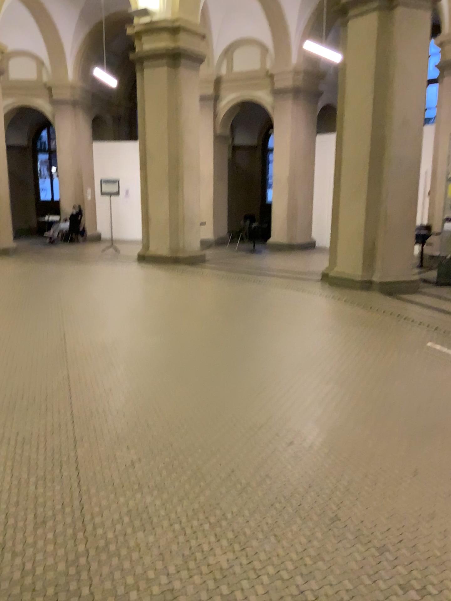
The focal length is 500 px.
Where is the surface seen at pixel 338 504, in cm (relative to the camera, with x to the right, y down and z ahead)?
(52, 96, 227)

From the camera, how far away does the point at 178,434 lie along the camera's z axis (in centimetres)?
293

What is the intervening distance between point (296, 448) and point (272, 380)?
3.42 ft

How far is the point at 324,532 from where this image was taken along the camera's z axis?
2.08 metres

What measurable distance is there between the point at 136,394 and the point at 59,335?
169 cm

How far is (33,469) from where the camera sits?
8.36 ft

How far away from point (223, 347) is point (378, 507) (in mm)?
2469

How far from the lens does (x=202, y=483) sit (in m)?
2.42

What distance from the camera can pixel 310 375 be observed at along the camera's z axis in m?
3.91

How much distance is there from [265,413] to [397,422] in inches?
32.2

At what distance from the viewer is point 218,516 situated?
217cm

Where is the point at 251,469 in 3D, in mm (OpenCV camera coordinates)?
(137, 898, 2555)

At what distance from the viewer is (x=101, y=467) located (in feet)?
8.42

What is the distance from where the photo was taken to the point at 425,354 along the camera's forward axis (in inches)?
175

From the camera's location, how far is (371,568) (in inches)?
74.1

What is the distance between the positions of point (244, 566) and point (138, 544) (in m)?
0.43

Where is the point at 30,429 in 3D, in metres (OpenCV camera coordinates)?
(-1.16, 0.81, 2.99)
